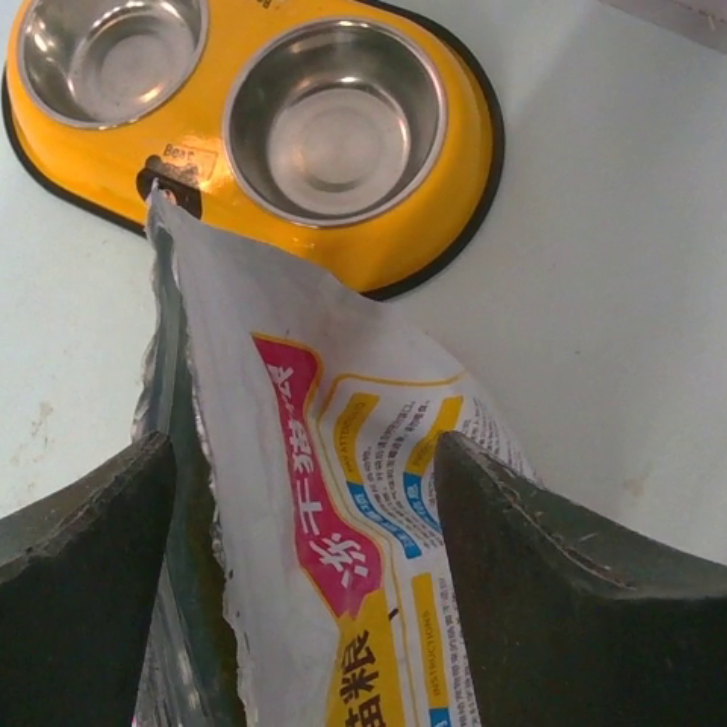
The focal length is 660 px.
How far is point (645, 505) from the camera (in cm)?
38.3
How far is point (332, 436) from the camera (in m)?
0.216
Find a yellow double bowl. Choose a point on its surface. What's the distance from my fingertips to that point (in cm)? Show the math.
Where the fingertips would meet: pixel (300, 443), depth ≈ 14.9 cm
Yellow double bowl: pixel (300, 112), depth ≈ 44.5 cm
Forward = object depth - fingertip depth = 44.5 - 14.9 = 29.6 cm
Right of the fingertips ≈ -0.2 cm
Down from the fingertips ≈ -19.0 cm
Distance = sqrt(forward^2 + right^2 + down^2) = sqrt(29.6^2 + (-0.2)^2 + (-19.0)^2) = 35.2 cm
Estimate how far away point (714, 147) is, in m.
0.409
